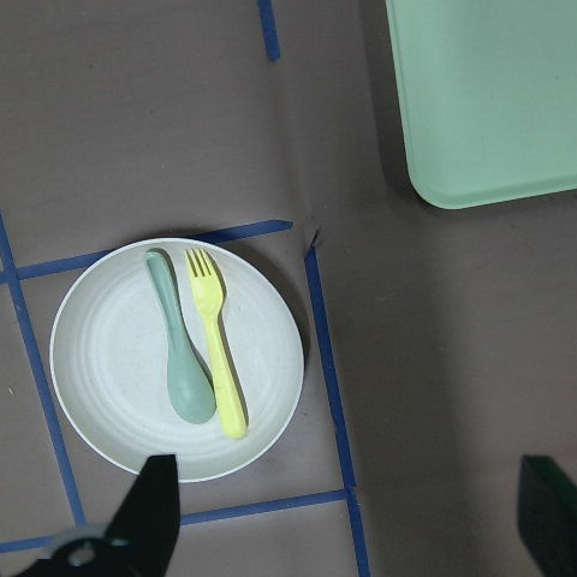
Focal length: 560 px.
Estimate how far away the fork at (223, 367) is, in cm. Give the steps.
Physical span ≈ 16.0 cm
Opposite edges: (198, 249), (239, 438)
Span in pixels = √((239 − 198)² + (438 − 249)²) = 193 px
Distance = focal length × physical span ÷ span in pixels = 560 × 16.0 ÷ 193 = 46.4 cm
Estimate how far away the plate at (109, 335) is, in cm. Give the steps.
Physical span ≈ 20.0 cm
Opposite edges: (51, 335), (301, 382)
Span in pixels = √((301 − 51)² + (382 − 335)²) = 254 px
Distance = focal length × physical span ÷ span in pixels = 560 × 20.0 ÷ 254 = 44.1 cm
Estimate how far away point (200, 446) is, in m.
0.48
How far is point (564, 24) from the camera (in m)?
0.41
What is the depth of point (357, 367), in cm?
46.9
